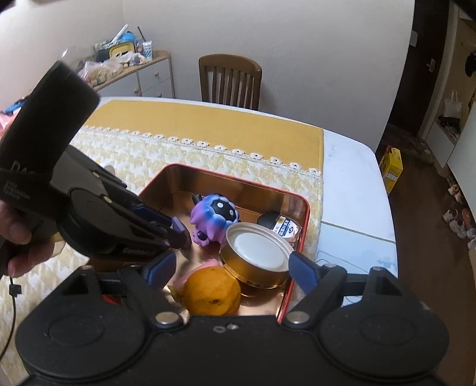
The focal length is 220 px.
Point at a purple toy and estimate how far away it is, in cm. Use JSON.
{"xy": [214, 212], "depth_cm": 22.7}
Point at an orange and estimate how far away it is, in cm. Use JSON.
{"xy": [212, 291], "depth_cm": 17.0}
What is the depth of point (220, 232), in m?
0.23
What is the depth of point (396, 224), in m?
1.17
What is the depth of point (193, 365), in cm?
4.0
